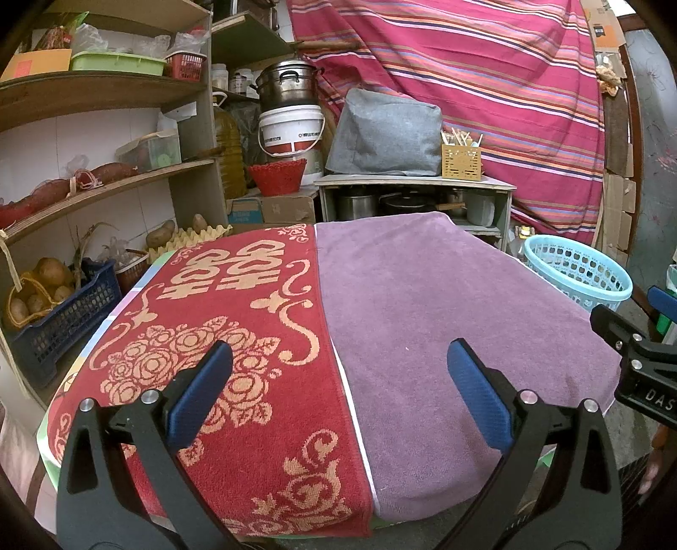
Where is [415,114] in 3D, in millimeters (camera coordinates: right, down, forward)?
(295, -589, 836)

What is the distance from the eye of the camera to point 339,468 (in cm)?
13.7

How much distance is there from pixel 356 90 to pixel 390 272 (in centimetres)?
91.9

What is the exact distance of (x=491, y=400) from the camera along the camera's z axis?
0.221 feet

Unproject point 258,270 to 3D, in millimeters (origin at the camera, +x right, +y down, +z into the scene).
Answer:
(-132, 1, 423)

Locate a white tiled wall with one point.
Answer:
(50,140)

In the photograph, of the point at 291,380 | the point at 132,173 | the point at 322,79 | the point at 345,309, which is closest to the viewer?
the point at 291,380

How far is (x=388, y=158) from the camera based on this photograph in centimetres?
94.8

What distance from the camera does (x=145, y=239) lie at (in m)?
0.767

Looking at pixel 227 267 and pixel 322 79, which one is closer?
pixel 227 267

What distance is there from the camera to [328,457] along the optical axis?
0.145 metres

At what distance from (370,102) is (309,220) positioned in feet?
1.808

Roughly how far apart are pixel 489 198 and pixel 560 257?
53.7cm

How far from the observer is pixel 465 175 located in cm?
83.9

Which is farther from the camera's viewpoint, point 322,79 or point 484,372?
point 322,79

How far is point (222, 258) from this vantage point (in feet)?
1.590

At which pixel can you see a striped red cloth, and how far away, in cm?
[486,85], 89.6 cm

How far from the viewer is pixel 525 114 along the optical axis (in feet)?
2.963

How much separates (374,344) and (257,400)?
0.407 ft
